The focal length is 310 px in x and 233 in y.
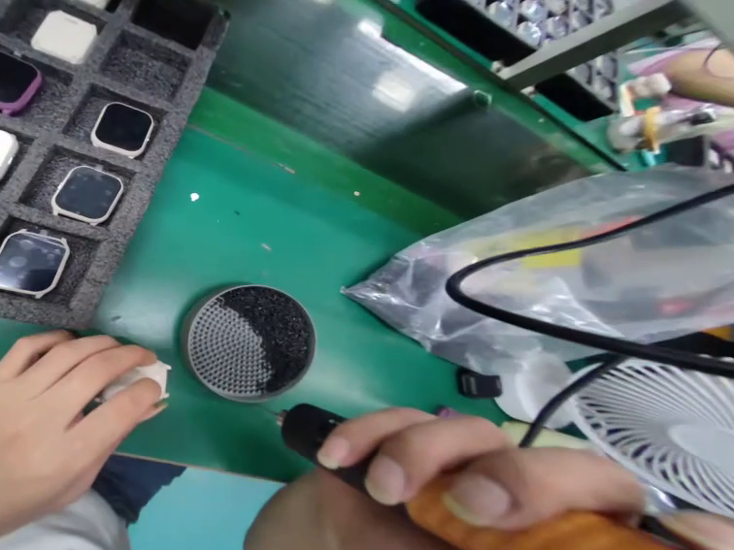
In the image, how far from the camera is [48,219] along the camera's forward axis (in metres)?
0.117

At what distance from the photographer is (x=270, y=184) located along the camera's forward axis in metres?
0.301

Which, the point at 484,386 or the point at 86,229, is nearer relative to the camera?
the point at 86,229

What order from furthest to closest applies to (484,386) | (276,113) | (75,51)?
(484,386), (276,113), (75,51)

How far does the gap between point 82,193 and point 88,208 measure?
14 mm

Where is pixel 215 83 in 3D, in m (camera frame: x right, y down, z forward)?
(-0.120, -0.248, 0.267)

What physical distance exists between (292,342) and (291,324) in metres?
0.019

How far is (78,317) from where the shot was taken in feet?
0.421

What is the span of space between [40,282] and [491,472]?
0.707 ft

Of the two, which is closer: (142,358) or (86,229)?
(86,229)

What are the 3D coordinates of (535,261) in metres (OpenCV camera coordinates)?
(0.125, -0.018, 0.396)

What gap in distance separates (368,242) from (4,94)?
0.358 meters

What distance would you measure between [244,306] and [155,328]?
0.249 feet

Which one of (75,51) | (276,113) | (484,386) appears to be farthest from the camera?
(484,386)

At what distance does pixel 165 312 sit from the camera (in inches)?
8.27

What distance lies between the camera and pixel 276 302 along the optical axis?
10.42 inches

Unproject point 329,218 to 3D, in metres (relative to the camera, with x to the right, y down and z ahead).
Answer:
(-0.029, -0.075, 0.350)

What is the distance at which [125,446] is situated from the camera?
0.200 m

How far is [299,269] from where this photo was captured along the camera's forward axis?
30.9cm

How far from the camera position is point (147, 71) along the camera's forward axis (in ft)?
0.606

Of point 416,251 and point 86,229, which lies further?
point 416,251

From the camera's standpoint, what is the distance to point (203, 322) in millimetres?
224

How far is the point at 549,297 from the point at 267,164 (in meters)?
0.271
